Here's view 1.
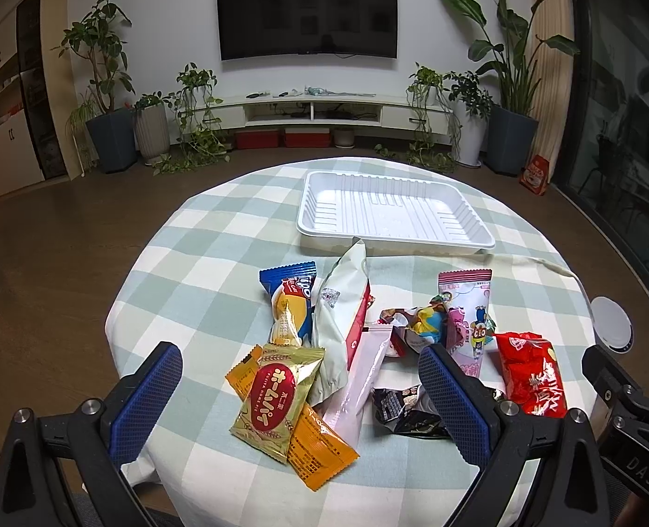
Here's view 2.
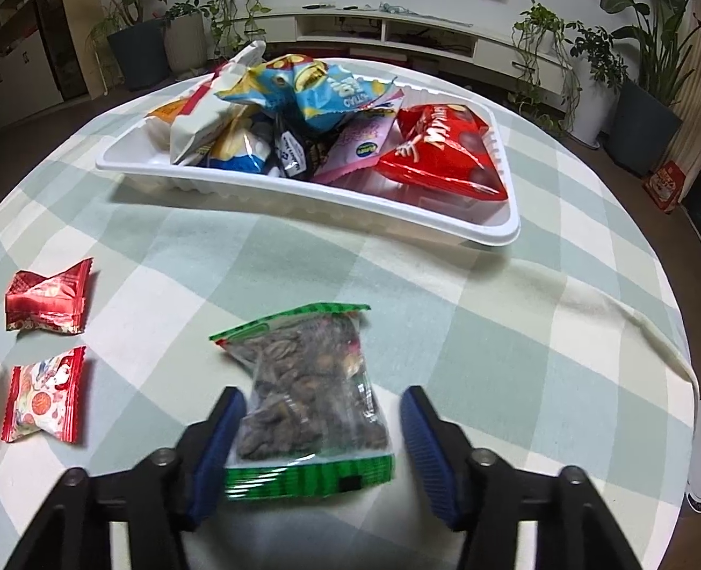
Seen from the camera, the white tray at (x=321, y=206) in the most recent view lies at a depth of 17 cm.
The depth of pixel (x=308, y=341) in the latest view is 12 cm.
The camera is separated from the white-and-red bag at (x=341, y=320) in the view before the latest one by 24 cm.
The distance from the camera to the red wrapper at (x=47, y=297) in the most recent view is 12 cm.
